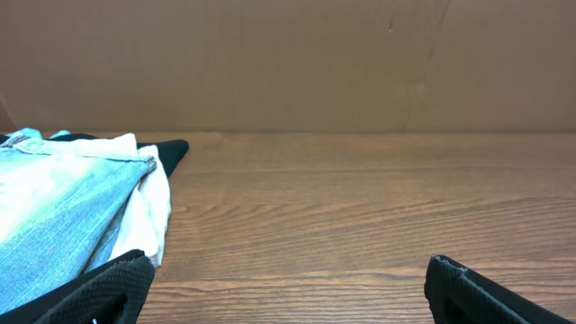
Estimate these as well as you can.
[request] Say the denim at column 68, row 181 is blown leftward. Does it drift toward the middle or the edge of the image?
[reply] the edge
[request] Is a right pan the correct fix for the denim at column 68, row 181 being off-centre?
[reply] no
